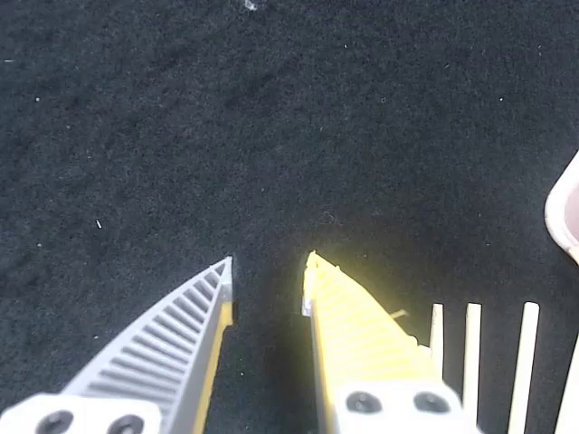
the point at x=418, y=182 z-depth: 187 mm
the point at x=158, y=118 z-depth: 173 mm
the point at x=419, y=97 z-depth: 193 mm
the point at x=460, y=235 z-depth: 186 mm
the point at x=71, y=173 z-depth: 164 mm
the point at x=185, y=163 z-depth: 172 mm
